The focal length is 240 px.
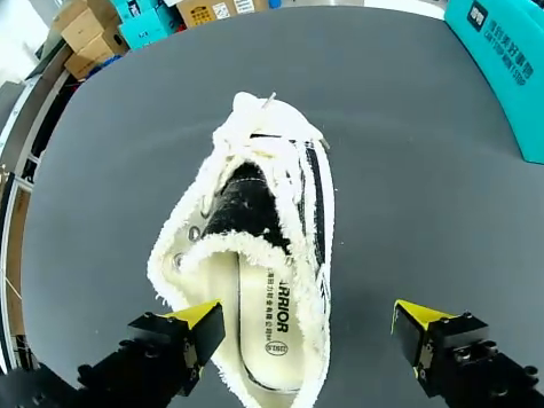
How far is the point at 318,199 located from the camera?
170mm

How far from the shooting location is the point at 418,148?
0.677 feet

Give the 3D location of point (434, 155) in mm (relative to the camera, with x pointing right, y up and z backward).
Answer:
(163, 52, -200)

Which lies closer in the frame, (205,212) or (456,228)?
(205,212)

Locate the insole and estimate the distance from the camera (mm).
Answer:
(257, 305), 168 mm

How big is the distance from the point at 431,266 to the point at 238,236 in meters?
0.173

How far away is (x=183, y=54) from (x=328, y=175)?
1.161ft

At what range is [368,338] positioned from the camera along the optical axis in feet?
0.536

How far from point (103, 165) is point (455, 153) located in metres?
0.456

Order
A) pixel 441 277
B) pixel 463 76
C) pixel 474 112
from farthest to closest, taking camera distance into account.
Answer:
pixel 463 76, pixel 474 112, pixel 441 277

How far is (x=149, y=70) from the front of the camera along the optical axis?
1.166ft

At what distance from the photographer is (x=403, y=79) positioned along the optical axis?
239mm

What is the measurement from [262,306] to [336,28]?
0.391m

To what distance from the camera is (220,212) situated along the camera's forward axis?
0.378 feet

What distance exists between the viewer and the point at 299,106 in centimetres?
25.0

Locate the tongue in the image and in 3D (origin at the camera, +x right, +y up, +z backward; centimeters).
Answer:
[245, 199], at (-1.4, 0.2, -12.4)

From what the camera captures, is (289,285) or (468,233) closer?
(289,285)

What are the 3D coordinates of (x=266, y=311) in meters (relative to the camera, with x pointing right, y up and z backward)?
(-0.006, -0.079, -0.166)

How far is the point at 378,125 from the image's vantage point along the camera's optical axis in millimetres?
223
